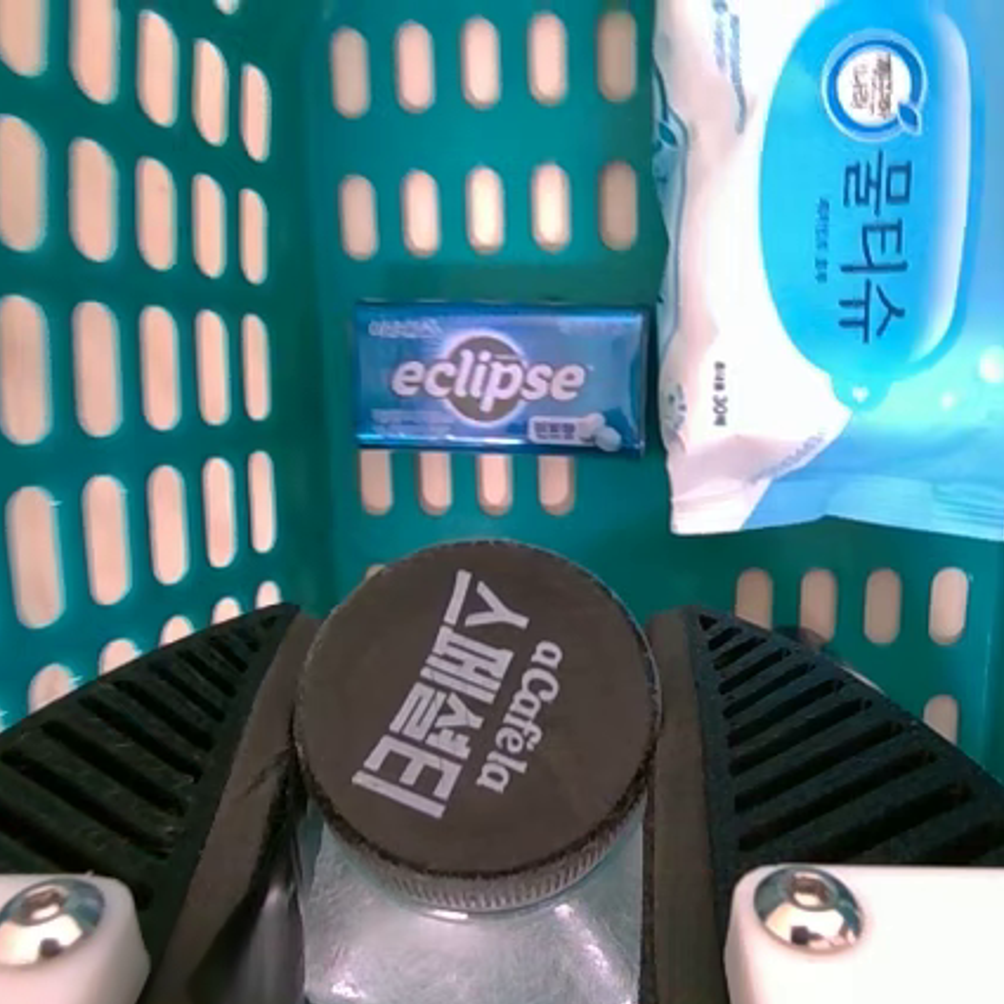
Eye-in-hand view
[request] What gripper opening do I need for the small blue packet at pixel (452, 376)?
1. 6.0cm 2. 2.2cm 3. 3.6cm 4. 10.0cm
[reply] 3
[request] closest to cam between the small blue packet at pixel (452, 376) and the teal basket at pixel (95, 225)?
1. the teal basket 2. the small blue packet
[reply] 1
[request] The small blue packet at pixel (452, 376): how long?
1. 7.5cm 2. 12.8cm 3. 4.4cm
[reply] 1
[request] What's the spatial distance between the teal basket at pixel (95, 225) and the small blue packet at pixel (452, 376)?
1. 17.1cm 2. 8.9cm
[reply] 2
